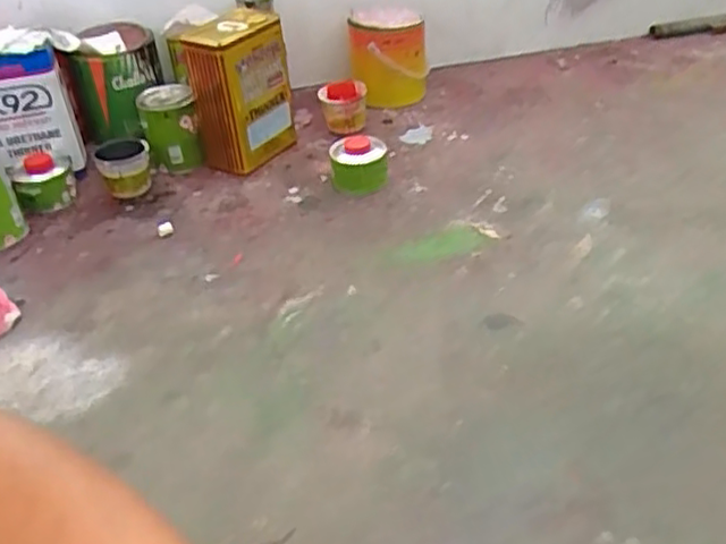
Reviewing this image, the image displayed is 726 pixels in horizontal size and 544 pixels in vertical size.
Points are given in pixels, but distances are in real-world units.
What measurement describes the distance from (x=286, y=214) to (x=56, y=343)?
0.417 m

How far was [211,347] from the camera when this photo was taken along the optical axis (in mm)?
1011

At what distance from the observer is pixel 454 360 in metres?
0.944

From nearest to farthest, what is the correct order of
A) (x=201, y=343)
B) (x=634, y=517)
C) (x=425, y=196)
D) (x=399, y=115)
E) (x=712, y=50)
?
(x=634, y=517) < (x=201, y=343) < (x=425, y=196) < (x=399, y=115) < (x=712, y=50)

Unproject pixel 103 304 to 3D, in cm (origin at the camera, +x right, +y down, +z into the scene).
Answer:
(-36.8, 4.6, 107.8)

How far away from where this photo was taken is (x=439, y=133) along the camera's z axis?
1.487m

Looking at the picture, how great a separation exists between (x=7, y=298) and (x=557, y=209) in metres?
0.839

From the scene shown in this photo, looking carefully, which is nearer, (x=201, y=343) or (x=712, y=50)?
(x=201, y=343)

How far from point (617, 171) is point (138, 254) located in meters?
0.810

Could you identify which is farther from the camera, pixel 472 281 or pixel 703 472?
pixel 472 281

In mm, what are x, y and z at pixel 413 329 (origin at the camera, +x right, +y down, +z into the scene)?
(67, 76, 999)

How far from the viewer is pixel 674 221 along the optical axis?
1171mm

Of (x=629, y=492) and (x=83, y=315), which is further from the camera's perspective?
(x=83, y=315)

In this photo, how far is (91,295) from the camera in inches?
43.42

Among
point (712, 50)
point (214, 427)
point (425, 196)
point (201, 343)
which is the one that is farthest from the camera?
point (712, 50)

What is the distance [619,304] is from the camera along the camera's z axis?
102.6 cm

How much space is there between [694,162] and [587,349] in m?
0.556

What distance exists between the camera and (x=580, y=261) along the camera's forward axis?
1121 mm

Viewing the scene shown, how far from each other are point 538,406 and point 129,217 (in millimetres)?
741

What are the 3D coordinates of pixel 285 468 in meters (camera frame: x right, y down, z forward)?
(-0.085, 0.216, 0.829)

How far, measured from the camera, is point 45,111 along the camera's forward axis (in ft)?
4.298

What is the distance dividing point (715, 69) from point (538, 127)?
20.29 inches

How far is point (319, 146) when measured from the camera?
4.804 feet
